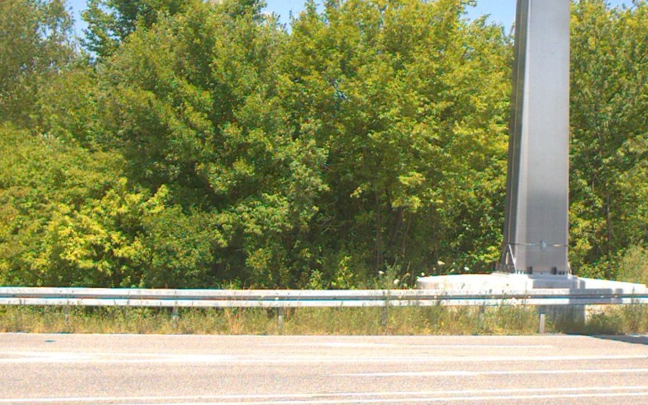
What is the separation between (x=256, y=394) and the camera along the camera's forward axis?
10.6 m

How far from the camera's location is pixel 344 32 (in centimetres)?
2292

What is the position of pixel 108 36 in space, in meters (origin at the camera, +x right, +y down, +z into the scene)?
(-5.43, -3.98, 27.07)

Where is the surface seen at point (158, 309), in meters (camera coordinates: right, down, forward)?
(-3.43, 2.13, 22.26)

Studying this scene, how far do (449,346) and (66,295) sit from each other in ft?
24.5

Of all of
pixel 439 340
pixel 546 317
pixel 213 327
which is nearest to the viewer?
pixel 439 340

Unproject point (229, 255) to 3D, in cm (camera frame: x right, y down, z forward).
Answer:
(-201, 108, 2278)

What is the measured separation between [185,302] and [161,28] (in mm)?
6378

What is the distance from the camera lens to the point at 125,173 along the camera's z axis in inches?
891

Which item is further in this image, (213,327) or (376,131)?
(376,131)

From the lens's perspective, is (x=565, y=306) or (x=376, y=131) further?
(x=376, y=131)

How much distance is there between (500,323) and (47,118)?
1644 cm

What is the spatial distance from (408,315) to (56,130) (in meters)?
12.0

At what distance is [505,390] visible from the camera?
11.1 metres

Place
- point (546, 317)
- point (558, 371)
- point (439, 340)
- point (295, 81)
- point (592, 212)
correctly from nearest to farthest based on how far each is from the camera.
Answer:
point (558, 371) < point (439, 340) < point (546, 317) < point (295, 81) < point (592, 212)

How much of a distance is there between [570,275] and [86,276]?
10.5 metres

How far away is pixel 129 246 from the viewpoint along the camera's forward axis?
21753 millimetres

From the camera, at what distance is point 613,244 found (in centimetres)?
2850

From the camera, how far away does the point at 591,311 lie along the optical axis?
23.1 metres

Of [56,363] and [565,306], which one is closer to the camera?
[56,363]

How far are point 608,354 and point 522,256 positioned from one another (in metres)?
7.44

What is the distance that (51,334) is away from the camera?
19034mm

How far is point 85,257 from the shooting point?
70.5ft
